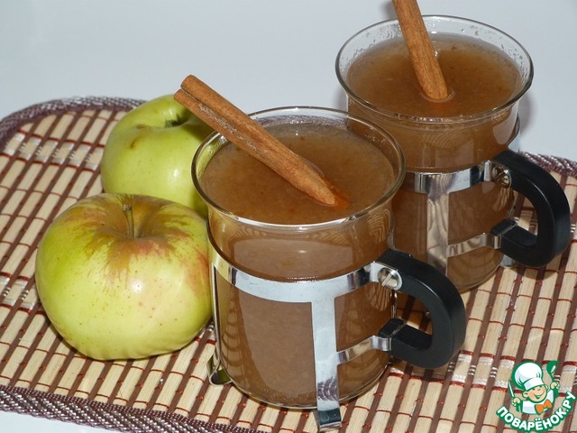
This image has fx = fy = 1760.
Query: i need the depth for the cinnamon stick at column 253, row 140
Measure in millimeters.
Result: 679
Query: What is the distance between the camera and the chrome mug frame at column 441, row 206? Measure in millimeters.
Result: 723
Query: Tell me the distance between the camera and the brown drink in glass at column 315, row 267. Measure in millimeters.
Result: 664
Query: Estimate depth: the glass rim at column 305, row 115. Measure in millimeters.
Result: 722
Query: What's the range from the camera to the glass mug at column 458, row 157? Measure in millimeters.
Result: 713
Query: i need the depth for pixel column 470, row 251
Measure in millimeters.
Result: 740
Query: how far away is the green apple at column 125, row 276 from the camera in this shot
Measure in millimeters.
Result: 708
